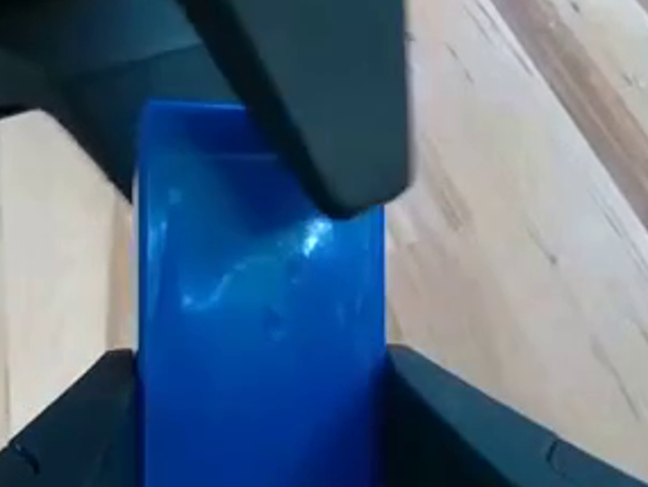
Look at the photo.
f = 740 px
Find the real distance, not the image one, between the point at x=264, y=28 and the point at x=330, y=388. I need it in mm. 49 mm
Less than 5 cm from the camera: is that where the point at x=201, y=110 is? no
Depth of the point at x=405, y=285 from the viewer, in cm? 28.6 cm
